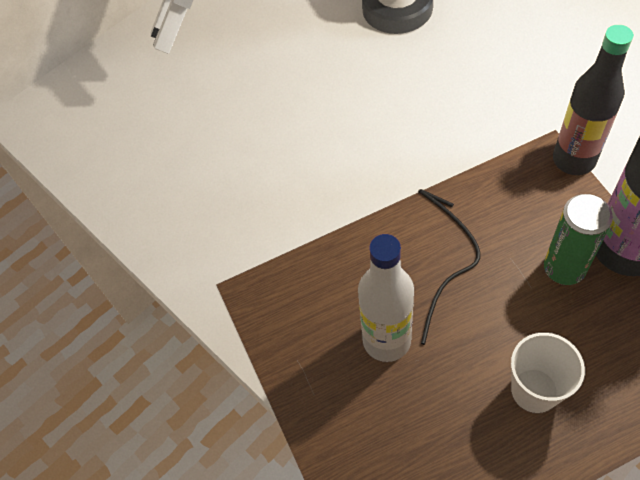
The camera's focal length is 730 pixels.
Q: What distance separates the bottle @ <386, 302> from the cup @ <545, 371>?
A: 23.7 cm
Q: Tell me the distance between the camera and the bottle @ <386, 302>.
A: 75.4 cm
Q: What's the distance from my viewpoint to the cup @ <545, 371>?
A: 85.4 cm
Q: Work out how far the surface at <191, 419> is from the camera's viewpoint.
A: 167.1 cm
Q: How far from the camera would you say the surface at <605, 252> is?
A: 90.5 cm
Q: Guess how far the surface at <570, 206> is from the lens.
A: 81.8 cm
